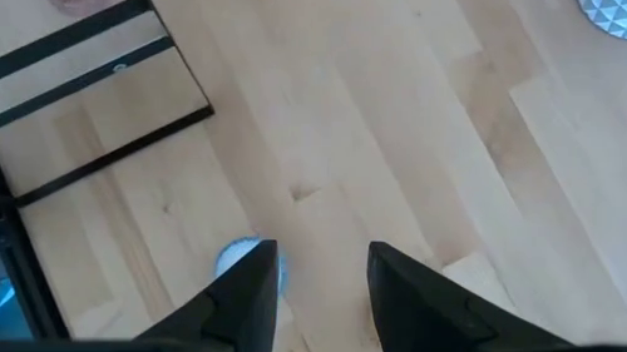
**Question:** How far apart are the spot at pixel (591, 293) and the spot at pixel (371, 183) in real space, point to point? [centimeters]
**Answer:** Approx. 22.9 cm.

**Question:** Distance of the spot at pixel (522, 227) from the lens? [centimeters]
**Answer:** Approx. 39.4 cm.

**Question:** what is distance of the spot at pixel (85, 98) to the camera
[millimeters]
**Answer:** Approx. 379 mm.

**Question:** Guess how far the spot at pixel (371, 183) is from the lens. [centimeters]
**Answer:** Approx. 38.9 cm.

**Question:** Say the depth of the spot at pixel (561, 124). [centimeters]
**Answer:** Approx. 41.1 cm.

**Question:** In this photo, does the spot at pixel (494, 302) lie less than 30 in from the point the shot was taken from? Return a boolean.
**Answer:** True

